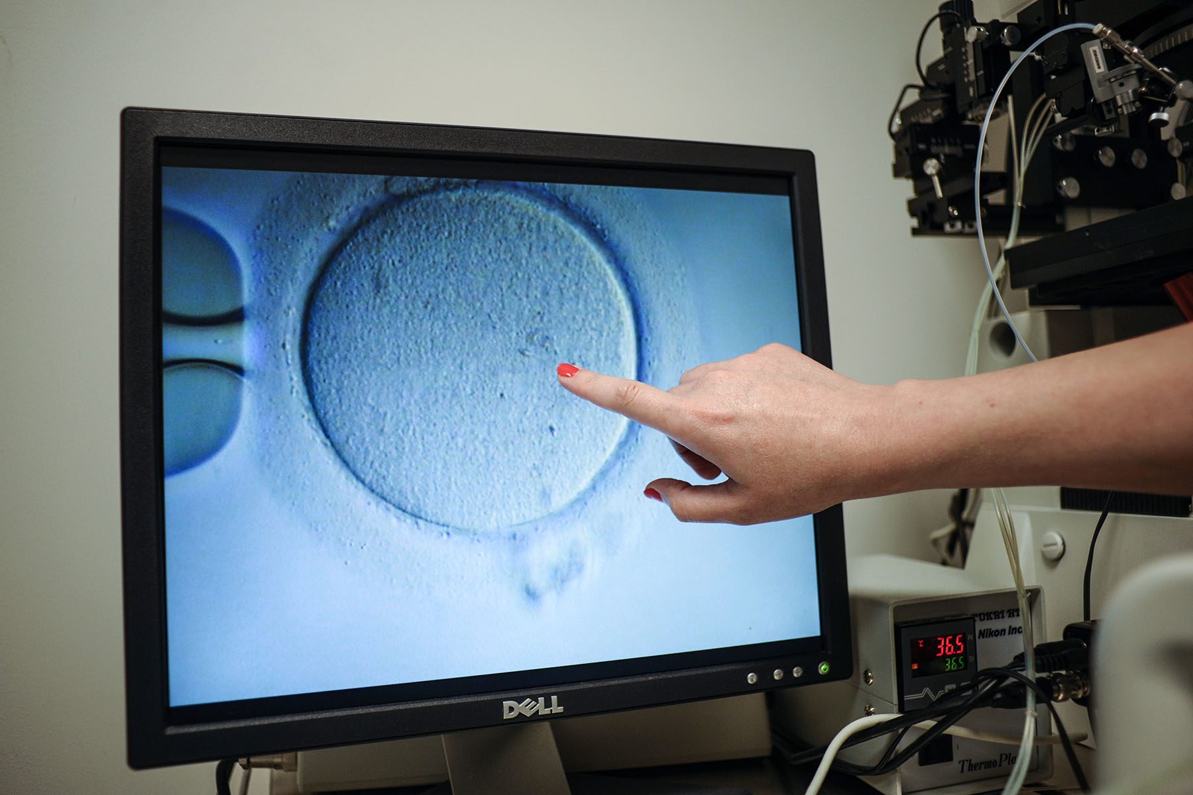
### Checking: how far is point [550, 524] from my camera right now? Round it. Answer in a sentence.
In camera coordinates, point [550, 524] has a depth of 47 cm.

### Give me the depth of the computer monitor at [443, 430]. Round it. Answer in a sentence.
The computer monitor at [443, 430] sits 46 cm from the camera.

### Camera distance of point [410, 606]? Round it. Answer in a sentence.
The estimated depth of point [410, 606] from the camera is 45 cm.

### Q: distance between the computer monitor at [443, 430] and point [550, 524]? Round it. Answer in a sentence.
The direct distance between the computer monitor at [443, 430] and point [550, 524] works out to 8 cm.

